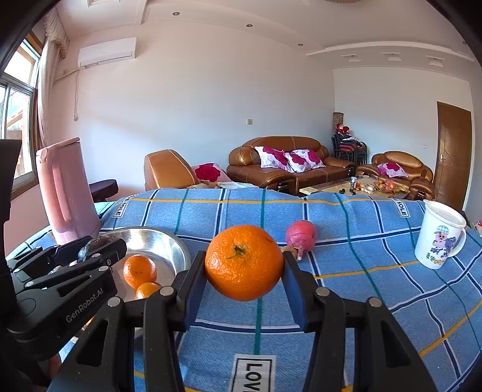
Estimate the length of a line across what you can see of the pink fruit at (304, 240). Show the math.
Real size ≈ 5.0 cm
Edges: (292, 223), (311, 250)
Apparent size = √((311 - 292)² + (250 - 223)²) = 33 px
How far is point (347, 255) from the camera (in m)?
0.260
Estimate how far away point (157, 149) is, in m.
2.131
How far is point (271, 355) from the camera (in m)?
0.129
